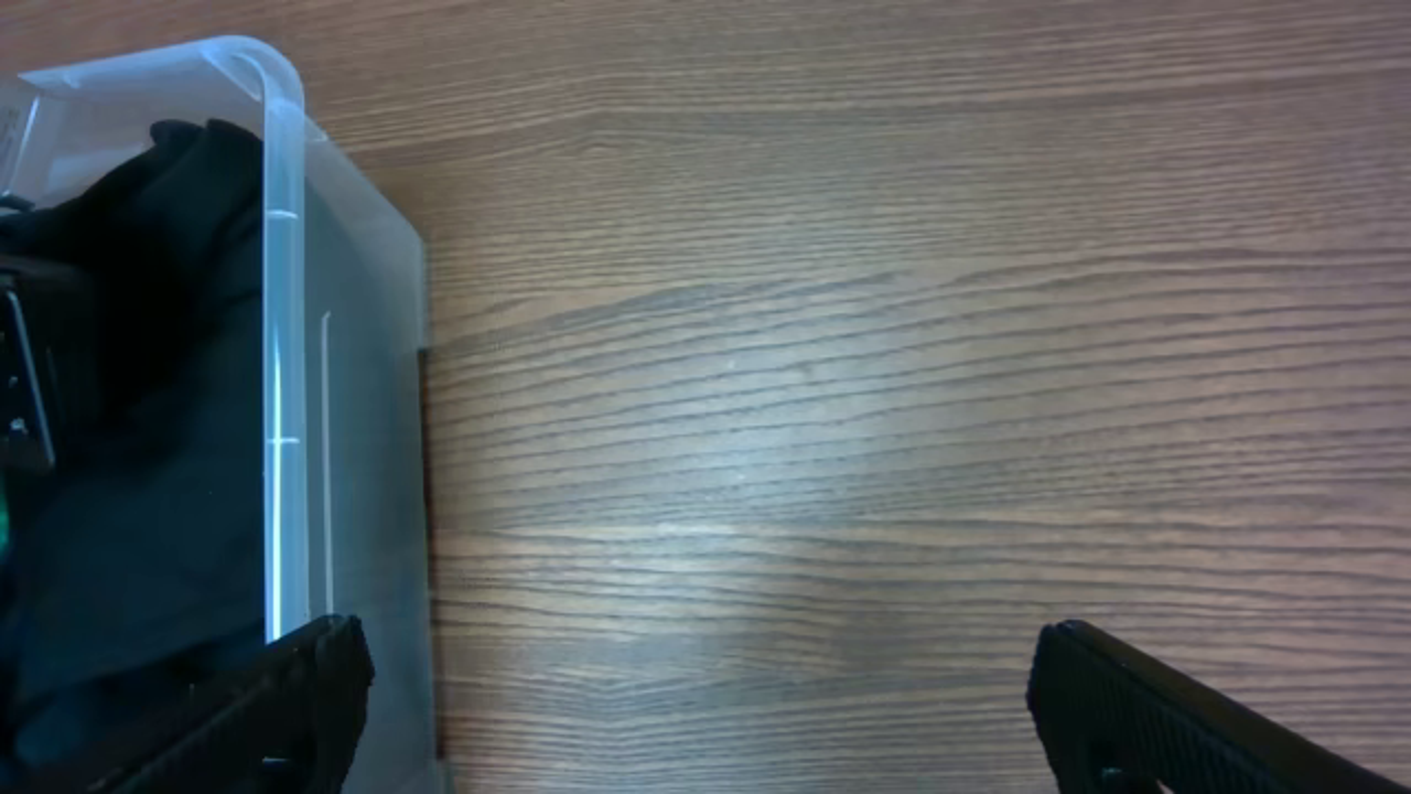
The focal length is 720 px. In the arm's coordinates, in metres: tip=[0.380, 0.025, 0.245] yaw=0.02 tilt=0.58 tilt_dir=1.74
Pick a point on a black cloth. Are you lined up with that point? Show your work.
Black cloth: at (135, 565)
Spot straight below the gripper: (752, 542)
Error right in the image ≈ -0.274 m
Error up in the image ≈ -0.012 m
Image right, in the arm's axes = (cos(yaw), sin(yaw)) = (cos(0.02), sin(0.02)) = (1.000, 0.020)
Image up, in the arm's axes = (-sin(yaw), cos(yaw)) = (-0.020, 1.000)
Move = error right · image right + error up · image up = -0.274 · (1.000, 0.020) + (-0.012) · (-0.020, 1.000) = (-0.274, -0.017) m
Target = tip + move = (0.380, 0.025) + (-0.274, -0.017) = (0.106, 0.008) m
Distance to move = √((-0.274)² + (-0.017)²) = 0.275 m
Lined up (within 0.02 m)? 0.275 ≥ 0.02, so no
